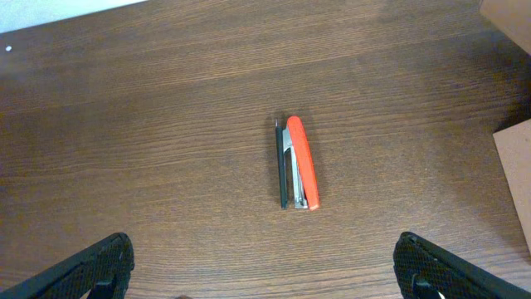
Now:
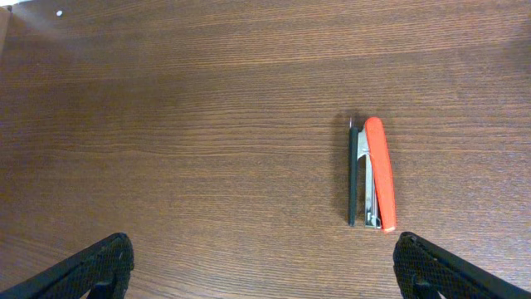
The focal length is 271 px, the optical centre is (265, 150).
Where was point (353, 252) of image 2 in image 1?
[290, 231]
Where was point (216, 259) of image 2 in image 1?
[175, 256]
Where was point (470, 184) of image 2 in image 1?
[375, 163]
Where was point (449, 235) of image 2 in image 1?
[363, 206]
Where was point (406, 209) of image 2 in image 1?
[329, 189]
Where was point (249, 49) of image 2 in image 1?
[189, 68]
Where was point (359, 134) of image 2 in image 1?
[283, 131]
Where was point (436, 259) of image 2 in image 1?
on the gripper
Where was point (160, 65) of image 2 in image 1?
[110, 89]
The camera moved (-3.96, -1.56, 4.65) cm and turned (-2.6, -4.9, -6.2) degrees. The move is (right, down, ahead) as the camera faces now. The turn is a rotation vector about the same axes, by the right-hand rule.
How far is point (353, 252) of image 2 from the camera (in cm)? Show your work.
In image 1: (290, 231)
Lens distortion: small
With the camera's turn undone = (290, 231) rotated by (2.6, 4.9, 6.2) degrees = (305, 222)
Disparity in x = 305 - 353 = -48 px
Pixels from centre = 305 - 265 = 40 px
Depth = (focal length * move right - pixels from centre * move ahead) / disparity = (271 * (-3.96) - 40 * 4.65) / (-48) = (-1073.16 - 186) / (-48) = -1259.16 / (-48) = 26.2 cm
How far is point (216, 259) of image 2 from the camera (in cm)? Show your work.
In image 1: (175, 256)
Lens distortion: small
With the camera's turn undone = (175, 256) rotated by (2.6, 4.9, 6.2) degrees = (191, 231)
Disparity in y = 231 - 259 = -28 px
Pixels from centre = 231 - 150 = 81 px
Depth = (focal length * move down - pixels from centre * move ahead) / disparity = (271 * (-1.56) - 81 * 4.65) / (-28) = (-422.76 - 376.65) / (-28) = -799.41 / (-28) = 28.6 cm
